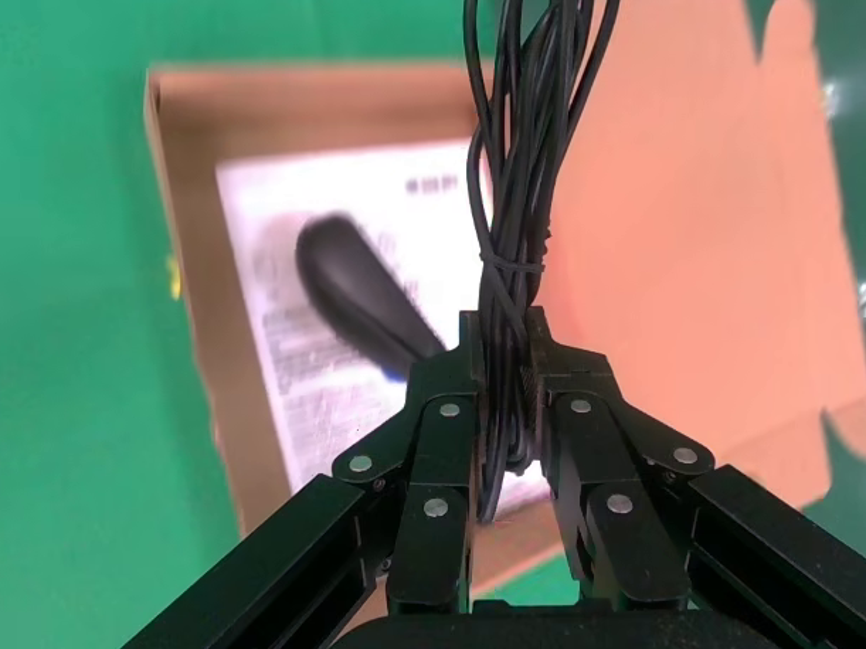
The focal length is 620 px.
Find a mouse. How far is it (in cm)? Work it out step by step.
Position in the image: (356, 285)
Edge pixels: (326, 323), (393, 273)
Span in the image = √((393 − 326)² + (323 − 273)²) = 84 px
True span ≈ 4.2 cm
Depth = focal length × true span / span in the image = 620 × 4.2 / 84 = 31.0 cm
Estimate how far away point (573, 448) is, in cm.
10.2
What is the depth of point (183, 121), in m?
0.281
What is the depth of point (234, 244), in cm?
29.2
